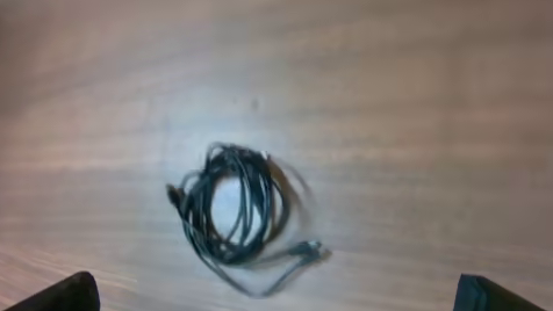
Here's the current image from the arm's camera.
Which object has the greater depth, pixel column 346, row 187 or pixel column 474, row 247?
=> pixel column 346, row 187
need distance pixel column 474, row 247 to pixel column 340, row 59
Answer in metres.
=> 0.216
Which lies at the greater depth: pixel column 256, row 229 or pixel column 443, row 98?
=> pixel column 256, row 229
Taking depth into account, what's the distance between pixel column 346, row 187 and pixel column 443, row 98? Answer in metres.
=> 0.117
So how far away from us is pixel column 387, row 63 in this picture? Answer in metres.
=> 0.364
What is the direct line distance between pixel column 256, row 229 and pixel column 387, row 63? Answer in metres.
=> 0.211
